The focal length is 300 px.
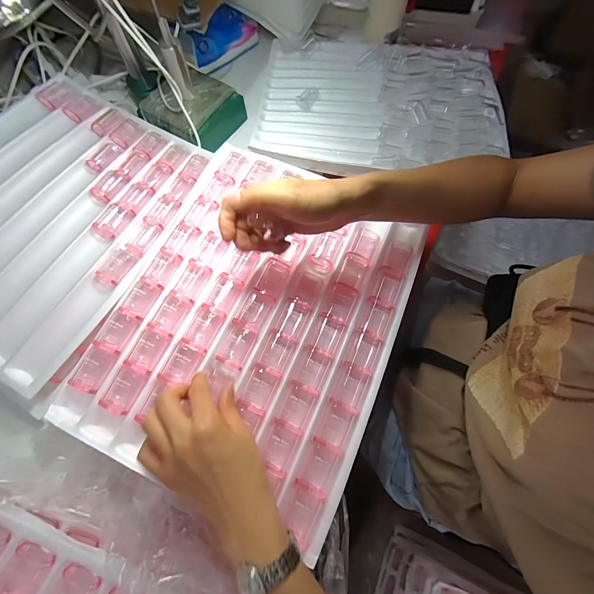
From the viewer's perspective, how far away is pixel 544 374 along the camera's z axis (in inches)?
9.18

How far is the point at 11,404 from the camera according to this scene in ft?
1.225

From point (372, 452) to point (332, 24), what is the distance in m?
0.819

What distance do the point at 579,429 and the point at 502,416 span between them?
0.077 m

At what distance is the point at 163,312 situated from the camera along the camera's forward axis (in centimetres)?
32.9

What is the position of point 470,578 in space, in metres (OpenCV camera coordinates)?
(0.310, 0.504, 0.540)

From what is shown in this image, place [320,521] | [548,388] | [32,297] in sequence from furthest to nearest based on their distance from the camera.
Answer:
[32,297], [320,521], [548,388]

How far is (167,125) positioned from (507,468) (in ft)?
1.966

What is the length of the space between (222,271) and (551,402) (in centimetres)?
32.5

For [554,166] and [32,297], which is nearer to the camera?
[554,166]

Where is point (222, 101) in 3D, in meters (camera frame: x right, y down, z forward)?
(-0.123, -0.320, 0.495)

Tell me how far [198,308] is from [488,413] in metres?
0.311

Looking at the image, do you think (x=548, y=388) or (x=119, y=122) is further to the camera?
(x=119, y=122)

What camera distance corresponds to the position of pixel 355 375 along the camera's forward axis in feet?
1.020

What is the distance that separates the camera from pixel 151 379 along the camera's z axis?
12.31 inches

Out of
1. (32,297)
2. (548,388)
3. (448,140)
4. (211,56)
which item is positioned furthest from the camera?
(211,56)

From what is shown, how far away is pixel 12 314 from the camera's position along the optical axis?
38.2 centimetres

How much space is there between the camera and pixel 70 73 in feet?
1.687

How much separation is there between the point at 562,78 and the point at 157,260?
4.618 ft

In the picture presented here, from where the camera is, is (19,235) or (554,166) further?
(19,235)

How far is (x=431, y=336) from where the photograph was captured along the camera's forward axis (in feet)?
1.341

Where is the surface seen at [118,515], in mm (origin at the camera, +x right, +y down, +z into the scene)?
(-166, 203, 280)

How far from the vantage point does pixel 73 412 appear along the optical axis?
31.1 cm
